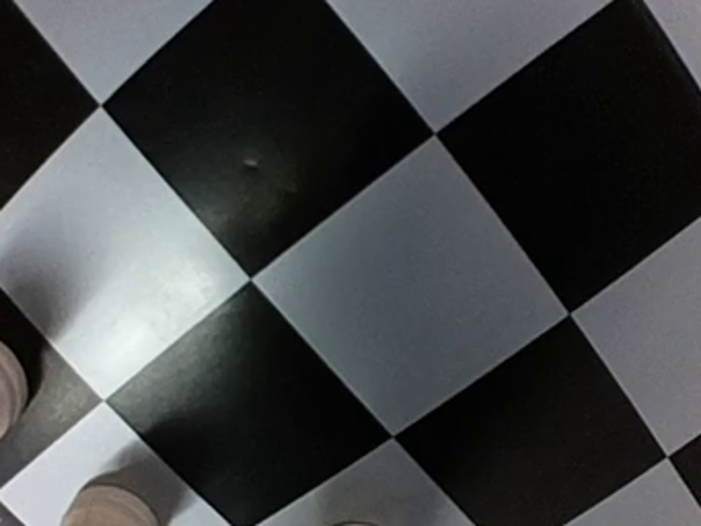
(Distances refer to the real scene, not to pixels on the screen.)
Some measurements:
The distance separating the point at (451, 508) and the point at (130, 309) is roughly 58 millimetres.
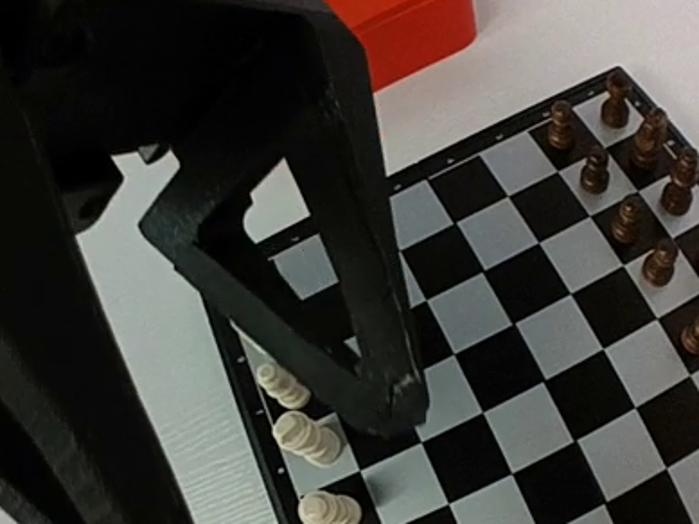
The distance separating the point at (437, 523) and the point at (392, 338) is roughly 181 millimetres.
